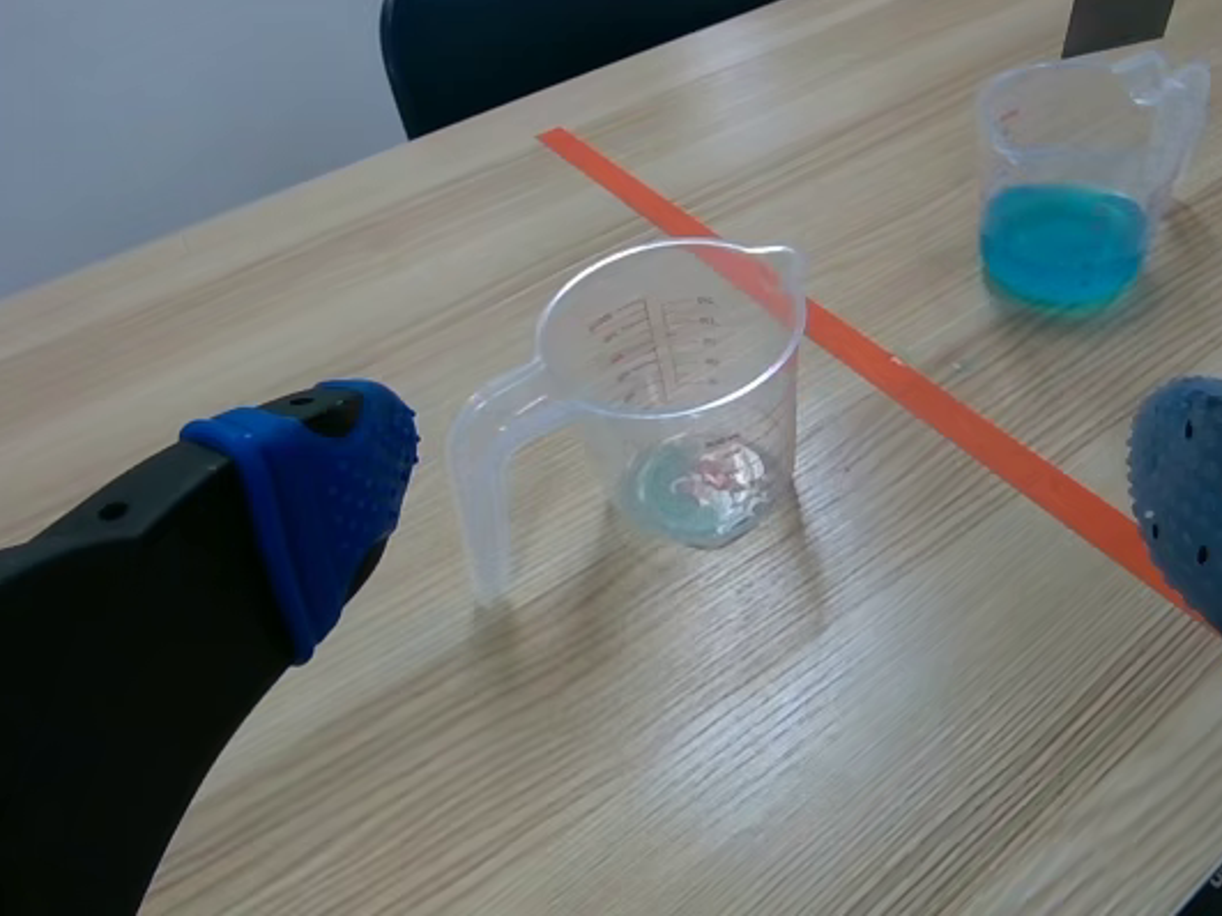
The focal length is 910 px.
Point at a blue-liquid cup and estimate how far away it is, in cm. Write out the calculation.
Position in the image: (1066, 226)
Opposite edges: (984, 181), (1175, 178)
Apparent size = √((1175 - 984)² + (181 - 178)²) = 191 px
Real size ≈ 8.0 cm
Distance = focal length × real size / apparent size = 910 × 8.0 / 191 = 38.1 cm
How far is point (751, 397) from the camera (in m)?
0.29
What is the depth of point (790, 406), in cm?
32.6
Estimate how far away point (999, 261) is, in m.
0.43
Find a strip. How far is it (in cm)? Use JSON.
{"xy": [933, 403], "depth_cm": 38.9}
